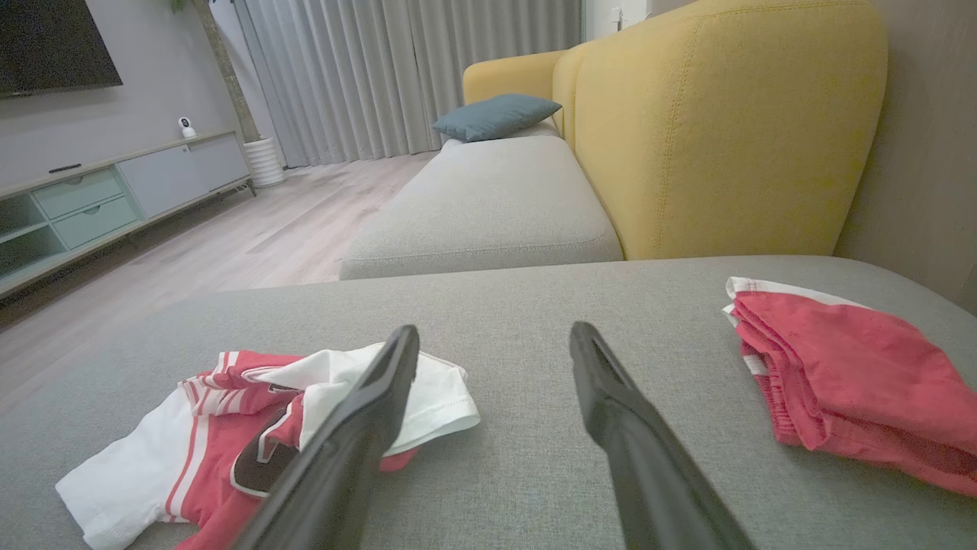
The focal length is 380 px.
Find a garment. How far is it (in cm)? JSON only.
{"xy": [870, 398], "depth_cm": 20.8}
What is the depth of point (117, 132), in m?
2.234
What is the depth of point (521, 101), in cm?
173.4
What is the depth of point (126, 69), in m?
2.266
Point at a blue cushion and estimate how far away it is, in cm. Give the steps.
Position in the image: (483, 121)
Edges: (443, 133), (551, 101)
Apparent span = √((551 - 443)² + (133 - 101)²) = 113 px
Actual span ≈ 52.2 cm
Depth = focal length · actual span / apparent span = 380 · 52.2 / 113 = 175.5 cm
